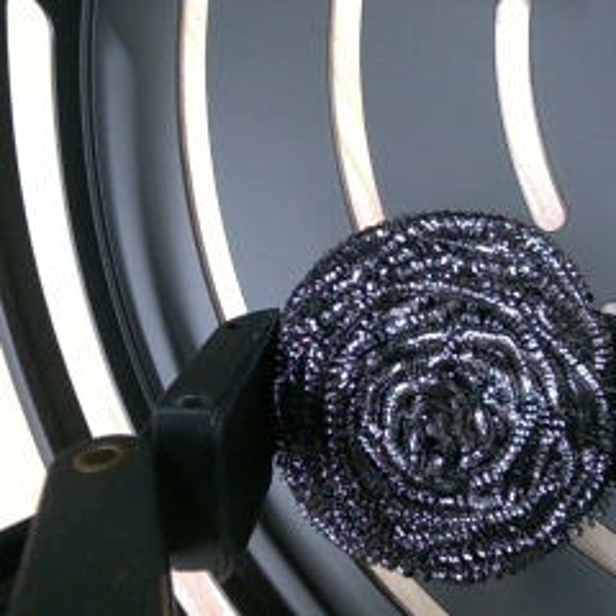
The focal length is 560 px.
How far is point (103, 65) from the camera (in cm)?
14.6
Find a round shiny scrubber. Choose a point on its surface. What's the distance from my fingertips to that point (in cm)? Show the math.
Where the fingertips would meet: pixel (423, 340), depth: about 11.2 cm
Round shiny scrubber: pixel (450, 409), depth: about 6.8 cm
Ahead = object depth - fingertip depth = 6.8 - 11.2 = -4.4 cm
Right of the fingertips: about 0.0 cm
Down from the fingertips: about 0.6 cm
Distance = sqrt(ahead^2 + right^2 + down^2) = sqrt((-4.4)^2 + 0.0^2 + 0.6^2) = 4.4 cm
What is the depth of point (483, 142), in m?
0.13
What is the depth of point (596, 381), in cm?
7.0
